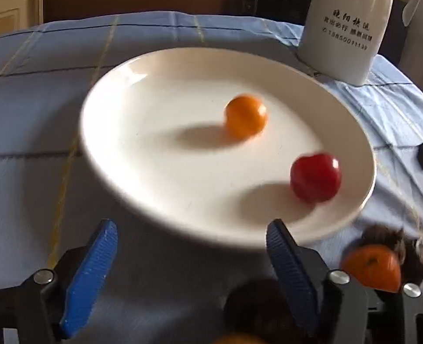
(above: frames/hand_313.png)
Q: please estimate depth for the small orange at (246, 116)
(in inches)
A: 8.7 inches, roughly.
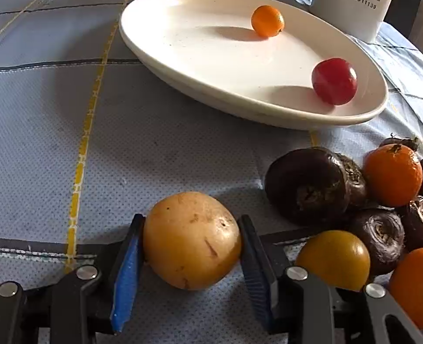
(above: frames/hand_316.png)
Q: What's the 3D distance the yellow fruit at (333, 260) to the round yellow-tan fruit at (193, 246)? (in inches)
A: Best guess: 2.4 inches.
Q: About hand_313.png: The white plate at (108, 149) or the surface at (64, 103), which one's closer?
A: Going with the white plate at (108, 149).
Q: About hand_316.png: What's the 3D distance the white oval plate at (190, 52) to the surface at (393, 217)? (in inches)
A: 7.9 inches
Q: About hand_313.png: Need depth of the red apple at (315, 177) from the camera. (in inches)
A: Looks like 7.1 inches.
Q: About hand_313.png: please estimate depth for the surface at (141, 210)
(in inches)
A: I'd estimate 5.4 inches.
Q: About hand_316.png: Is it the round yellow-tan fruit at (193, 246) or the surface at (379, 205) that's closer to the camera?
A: The round yellow-tan fruit at (193, 246), it seems.
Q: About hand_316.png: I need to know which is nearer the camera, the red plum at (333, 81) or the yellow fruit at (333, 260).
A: That would be the yellow fruit.
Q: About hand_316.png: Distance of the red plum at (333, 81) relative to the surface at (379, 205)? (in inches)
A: About 3.8 inches, straight-line.
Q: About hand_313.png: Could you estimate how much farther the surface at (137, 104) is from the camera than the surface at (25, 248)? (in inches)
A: 3.9 inches.
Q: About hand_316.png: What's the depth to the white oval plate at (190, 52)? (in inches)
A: Around 8.6 inches.
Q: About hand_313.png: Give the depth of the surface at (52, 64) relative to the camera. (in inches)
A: It's roughly 11.9 inches from the lens.
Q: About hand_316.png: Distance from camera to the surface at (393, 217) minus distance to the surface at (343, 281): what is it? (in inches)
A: 1.4 inches, approximately.
